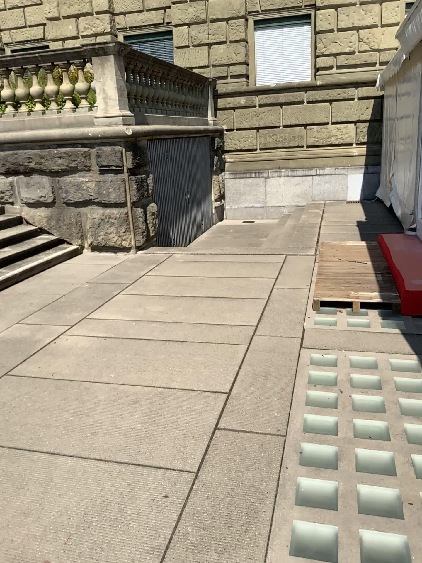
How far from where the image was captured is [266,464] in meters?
2.31

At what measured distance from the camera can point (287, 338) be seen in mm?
3730

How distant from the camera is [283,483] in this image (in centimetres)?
218

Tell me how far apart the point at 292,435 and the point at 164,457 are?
2.27 feet

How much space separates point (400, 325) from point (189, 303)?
6.45 feet

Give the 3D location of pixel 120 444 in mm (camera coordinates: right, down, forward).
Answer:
(-478, 905, 2506)

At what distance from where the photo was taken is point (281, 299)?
183 inches

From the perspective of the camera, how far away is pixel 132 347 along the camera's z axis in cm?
371

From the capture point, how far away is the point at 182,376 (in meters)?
3.20

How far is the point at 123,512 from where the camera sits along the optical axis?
2.05 meters

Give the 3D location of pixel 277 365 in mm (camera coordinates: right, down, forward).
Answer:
(473, 635, 3309)

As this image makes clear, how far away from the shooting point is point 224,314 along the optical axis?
14.1 ft

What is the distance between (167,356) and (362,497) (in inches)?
70.6

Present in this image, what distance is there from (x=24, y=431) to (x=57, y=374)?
689 millimetres

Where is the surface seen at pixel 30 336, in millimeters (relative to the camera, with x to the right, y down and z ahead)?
(-1587, 541, 4137)

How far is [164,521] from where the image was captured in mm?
1995

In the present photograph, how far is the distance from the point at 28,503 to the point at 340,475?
56.9 inches

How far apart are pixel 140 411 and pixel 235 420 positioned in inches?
22.5
